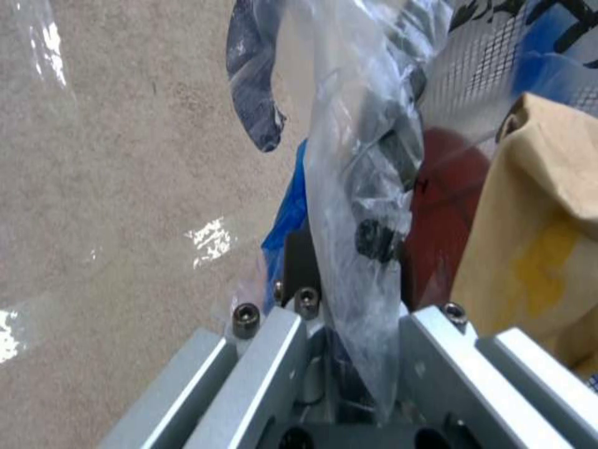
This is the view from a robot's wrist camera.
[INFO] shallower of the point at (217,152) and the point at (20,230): the point at (20,230)
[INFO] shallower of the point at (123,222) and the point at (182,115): the point at (123,222)
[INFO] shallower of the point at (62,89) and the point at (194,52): the point at (62,89)
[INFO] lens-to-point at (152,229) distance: 42.1 centimeters
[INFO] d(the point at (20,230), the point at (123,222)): 10.6 centimeters
